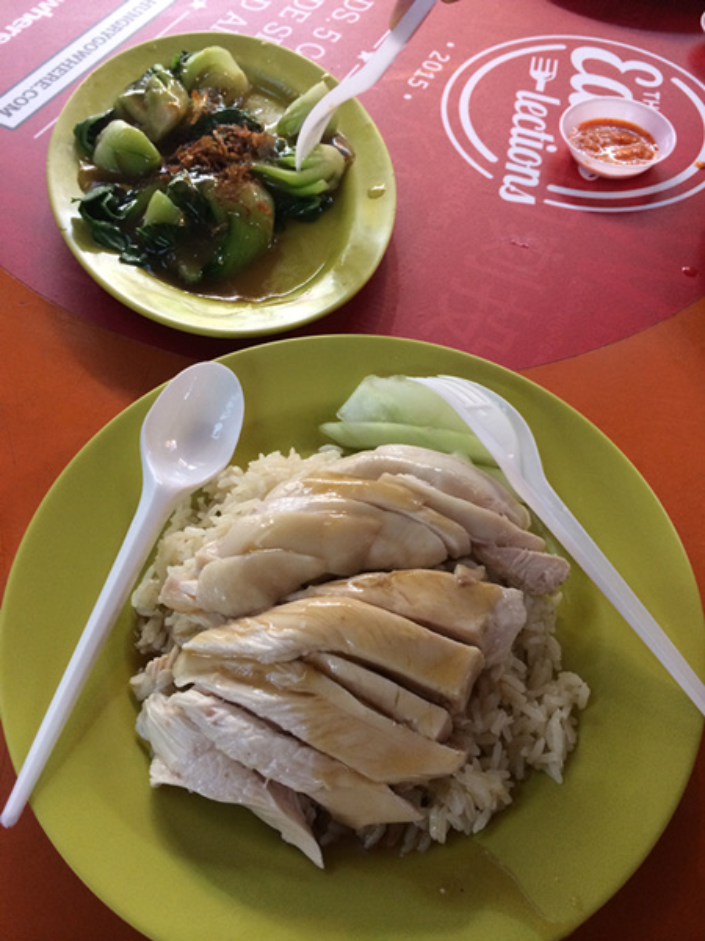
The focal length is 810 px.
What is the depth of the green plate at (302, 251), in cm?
42.5
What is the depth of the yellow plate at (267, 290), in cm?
42.5
